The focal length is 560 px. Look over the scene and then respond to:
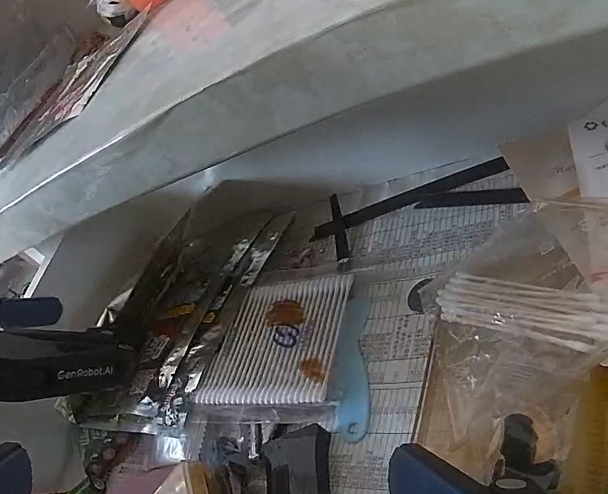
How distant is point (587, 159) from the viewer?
0.694 ft

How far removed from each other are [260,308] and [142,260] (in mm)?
156

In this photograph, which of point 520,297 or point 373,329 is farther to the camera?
point 373,329

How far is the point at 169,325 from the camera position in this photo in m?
0.326

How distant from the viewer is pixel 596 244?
185 millimetres

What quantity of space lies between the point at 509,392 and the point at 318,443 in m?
0.090

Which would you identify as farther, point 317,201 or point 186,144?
point 317,201

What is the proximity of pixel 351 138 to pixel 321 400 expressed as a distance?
5.78 inches

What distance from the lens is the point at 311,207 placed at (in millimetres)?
355

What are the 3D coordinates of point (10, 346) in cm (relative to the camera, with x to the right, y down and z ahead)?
(-14.1, 4.6, 24.3)

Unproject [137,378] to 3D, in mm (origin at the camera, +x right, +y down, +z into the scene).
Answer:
(-94, 74, 306)

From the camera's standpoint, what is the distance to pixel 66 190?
27.0cm

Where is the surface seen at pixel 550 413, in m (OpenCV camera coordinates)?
(0.080, 0.049, 0.162)

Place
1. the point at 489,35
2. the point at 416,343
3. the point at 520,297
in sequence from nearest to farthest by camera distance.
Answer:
the point at 489,35 < the point at 520,297 < the point at 416,343

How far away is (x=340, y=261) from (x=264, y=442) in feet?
0.351

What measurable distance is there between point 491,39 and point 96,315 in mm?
321

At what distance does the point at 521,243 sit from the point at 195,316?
0.188 meters

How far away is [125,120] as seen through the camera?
245 mm

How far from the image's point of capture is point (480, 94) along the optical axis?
25.4 centimetres

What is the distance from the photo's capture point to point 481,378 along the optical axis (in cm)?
19.1

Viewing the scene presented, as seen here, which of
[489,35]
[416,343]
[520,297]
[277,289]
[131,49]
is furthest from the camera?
[131,49]

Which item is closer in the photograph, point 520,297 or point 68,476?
point 520,297

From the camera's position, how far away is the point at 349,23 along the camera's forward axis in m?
0.166
